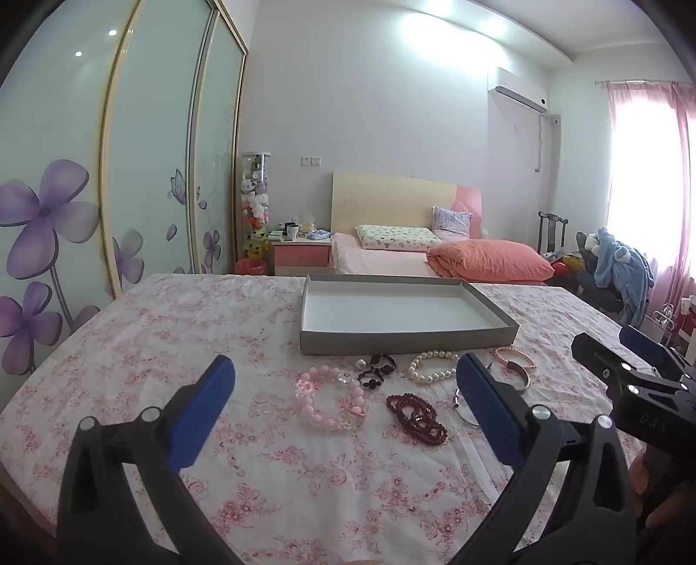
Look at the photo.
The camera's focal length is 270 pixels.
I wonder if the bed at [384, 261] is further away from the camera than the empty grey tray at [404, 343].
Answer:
Yes.
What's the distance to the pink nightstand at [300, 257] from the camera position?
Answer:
Approximately 2.10 meters.
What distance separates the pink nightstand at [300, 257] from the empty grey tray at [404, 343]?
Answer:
Approximately 1.85 meters.
